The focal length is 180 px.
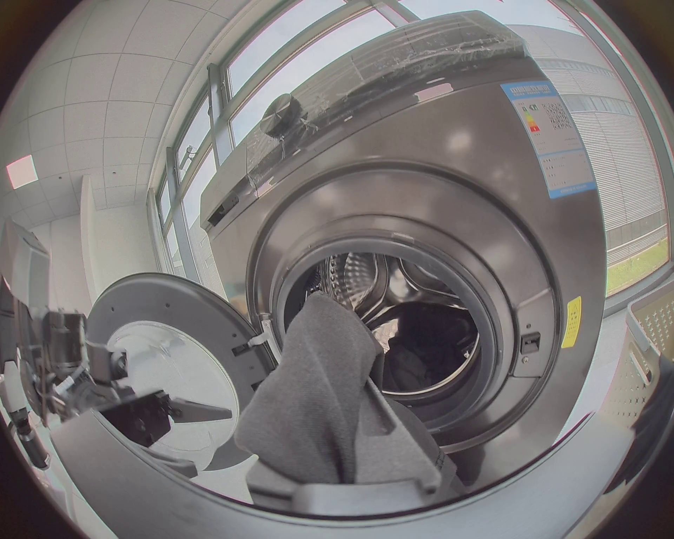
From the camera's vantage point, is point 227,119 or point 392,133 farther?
point 227,119

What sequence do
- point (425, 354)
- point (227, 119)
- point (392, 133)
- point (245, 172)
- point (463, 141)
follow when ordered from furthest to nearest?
point (227, 119) → point (425, 354) → point (245, 172) → point (392, 133) → point (463, 141)

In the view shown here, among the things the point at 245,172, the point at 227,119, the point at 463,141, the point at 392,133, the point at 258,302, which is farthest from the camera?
the point at 227,119

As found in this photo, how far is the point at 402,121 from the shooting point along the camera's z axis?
0.426 feet

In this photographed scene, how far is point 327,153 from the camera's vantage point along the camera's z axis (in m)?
0.171

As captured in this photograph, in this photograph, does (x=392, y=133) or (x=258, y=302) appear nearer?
(x=392, y=133)

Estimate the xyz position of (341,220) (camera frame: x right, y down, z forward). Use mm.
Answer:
(4, -54, 196)

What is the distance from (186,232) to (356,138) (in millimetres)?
2850

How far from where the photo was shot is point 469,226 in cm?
13.5

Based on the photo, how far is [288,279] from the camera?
0.818 feet

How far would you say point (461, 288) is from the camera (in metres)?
0.148

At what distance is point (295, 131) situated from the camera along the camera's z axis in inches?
6.90

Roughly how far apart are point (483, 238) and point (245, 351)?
36.0 centimetres

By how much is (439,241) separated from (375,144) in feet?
0.355

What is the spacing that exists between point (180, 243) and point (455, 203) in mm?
2898

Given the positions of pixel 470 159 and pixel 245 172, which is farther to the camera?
pixel 245 172

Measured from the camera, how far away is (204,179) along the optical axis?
5.031 ft

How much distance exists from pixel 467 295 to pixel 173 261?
379.2 cm

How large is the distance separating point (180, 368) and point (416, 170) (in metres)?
0.434

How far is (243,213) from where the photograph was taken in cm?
26.0

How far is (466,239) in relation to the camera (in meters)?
0.140

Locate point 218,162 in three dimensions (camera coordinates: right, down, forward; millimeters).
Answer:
(-899, -807, 1101)

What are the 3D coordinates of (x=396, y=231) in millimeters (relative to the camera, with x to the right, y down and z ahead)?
(57, -37, 169)
